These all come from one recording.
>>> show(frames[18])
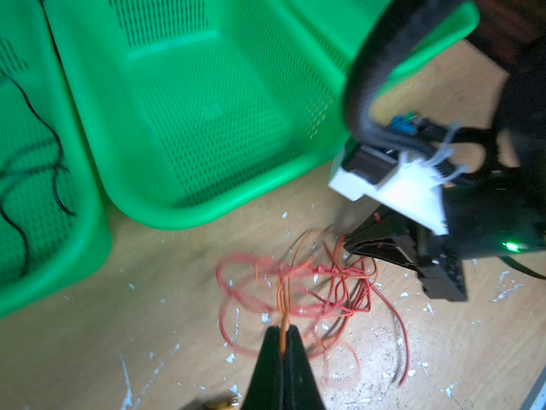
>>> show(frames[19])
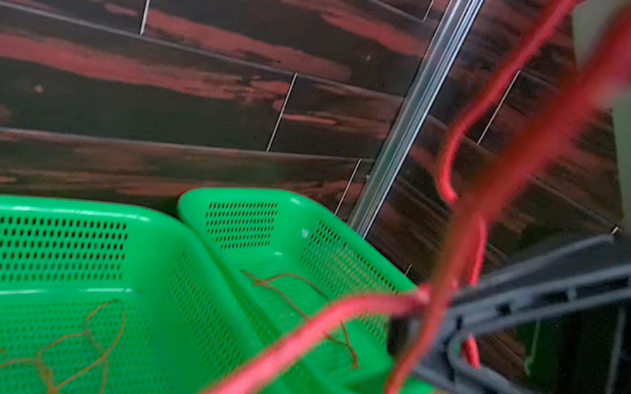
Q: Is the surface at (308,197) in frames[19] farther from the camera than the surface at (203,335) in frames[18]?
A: yes
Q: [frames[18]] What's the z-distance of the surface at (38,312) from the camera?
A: about 24.5 centimeters
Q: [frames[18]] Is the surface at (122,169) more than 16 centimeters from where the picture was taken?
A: yes
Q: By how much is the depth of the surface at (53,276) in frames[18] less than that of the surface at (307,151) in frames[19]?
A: 59.8 centimeters
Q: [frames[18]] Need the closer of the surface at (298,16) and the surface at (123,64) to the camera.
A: the surface at (298,16)
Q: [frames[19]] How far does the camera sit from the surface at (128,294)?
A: about 53.4 centimeters
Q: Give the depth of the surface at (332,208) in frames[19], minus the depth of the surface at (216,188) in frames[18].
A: 58.9 centimeters
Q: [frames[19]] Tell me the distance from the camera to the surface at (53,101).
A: about 47.6 centimeters
